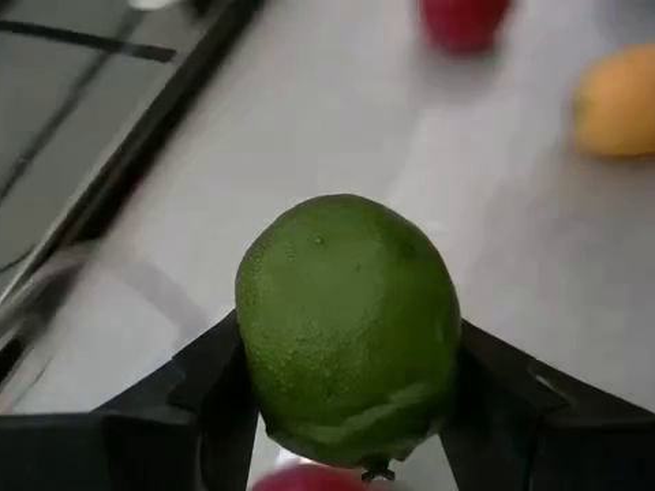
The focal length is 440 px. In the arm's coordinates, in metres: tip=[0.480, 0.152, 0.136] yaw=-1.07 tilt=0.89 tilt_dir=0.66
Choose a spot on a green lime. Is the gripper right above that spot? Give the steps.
Green lime: at (347, 321)
Going straight down, the gripper lands at: (341, 326)
Error right in the picture: about 0.004 m
Error up in the picture: about -0.011 m
Picture right, in the arm's axes = (cos(yaw), sin(yaw)) = (cos(-1.07), sin(-1.07)) = (0.480, -0.877)
Picture up, in the arm's axes = (-sin(yaw), cos(yaw)) = (0.877, 0.480)
Move = error right * picture right + error up * picture up = 0.004 * (0.480, -0.877) + (-0.011) * (0.877, 0.480) = (-0.008, -0.009) m
New position = tip + move = (0.480, 0.152) + (-0.008, -0.009) = (0.472, 0.143) m
Distance to move = sqrt((-0.008)^2 + (-0.009)^2) = 0.012 m
Lined up (within 0.02 m)? 0.012 < 0.02, so yes
